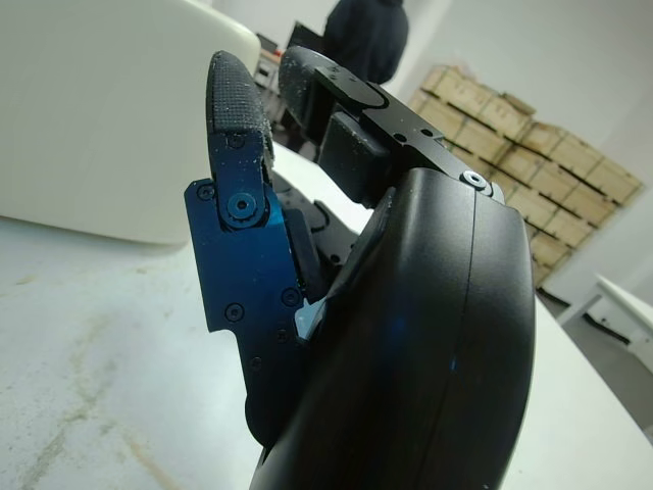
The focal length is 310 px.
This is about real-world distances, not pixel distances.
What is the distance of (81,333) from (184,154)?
120 millimetres

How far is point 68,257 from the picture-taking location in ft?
0.662

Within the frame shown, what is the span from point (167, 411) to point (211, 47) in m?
0.196

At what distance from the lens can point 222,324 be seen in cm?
6.9

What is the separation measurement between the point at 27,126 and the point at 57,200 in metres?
0.047

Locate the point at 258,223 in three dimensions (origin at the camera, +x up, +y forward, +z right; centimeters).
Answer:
(0.4, 7.0, -1.4)

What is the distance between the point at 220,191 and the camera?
70 millimetres

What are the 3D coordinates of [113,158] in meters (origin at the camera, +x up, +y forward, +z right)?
(0.051, 0.188, -0.125)

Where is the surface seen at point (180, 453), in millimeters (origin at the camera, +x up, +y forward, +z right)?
(-104, 149, -67)

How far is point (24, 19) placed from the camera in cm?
13.9

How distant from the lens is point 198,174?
0.684ft

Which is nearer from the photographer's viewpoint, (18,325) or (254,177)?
(254,177)

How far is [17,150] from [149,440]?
0.572 ft

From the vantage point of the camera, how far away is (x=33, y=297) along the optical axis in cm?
17.2

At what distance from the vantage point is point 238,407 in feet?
0.589

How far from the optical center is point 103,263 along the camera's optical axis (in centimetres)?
21.1

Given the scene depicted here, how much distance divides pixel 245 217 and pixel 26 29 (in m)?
0.173

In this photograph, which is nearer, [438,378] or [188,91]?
[438,378]

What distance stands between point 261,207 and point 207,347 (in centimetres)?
16.2

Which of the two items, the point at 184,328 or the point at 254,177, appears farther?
the point at 184,328

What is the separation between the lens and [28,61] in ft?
0.489
